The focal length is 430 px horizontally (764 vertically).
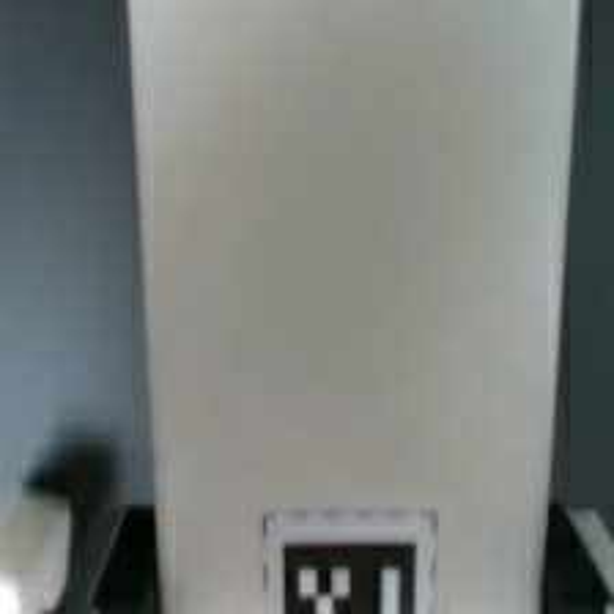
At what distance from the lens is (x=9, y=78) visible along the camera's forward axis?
0.15m

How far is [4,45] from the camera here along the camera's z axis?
0.484ft

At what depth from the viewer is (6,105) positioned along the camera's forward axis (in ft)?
0.49

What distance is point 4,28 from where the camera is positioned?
0.482 feet
